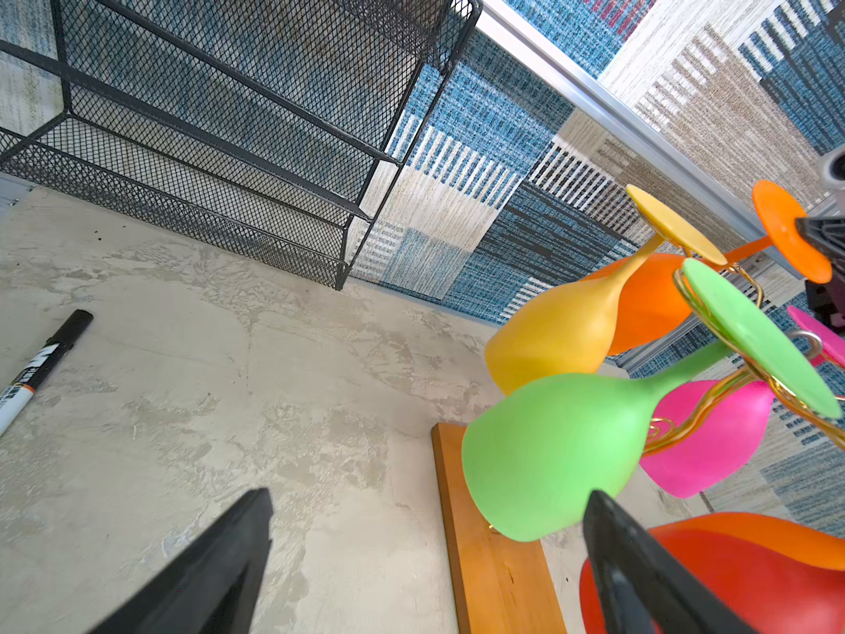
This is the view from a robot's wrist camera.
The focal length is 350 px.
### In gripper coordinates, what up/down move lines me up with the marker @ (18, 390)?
0.091 meters down

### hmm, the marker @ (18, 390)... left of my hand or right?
left

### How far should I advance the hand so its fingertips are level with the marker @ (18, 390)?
approx. 0.161 meters

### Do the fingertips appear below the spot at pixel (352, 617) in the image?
no

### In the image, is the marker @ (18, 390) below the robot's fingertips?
no

